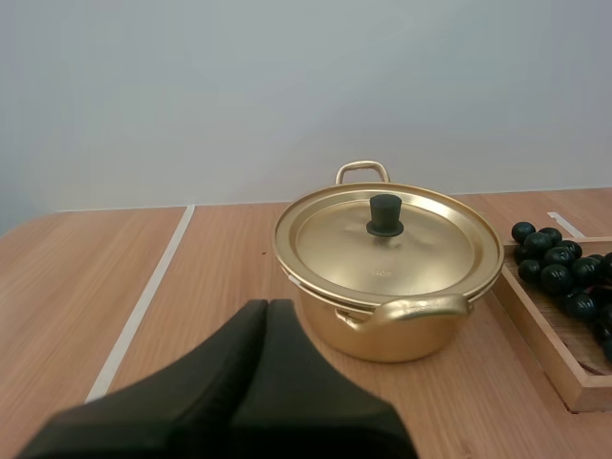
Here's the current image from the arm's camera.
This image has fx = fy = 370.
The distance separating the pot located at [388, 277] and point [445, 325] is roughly 5 centimeters.
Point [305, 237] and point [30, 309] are 26 centimeters apart.
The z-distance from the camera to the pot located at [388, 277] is 24 centimeters.
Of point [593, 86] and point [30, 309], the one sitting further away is point [593, 86].
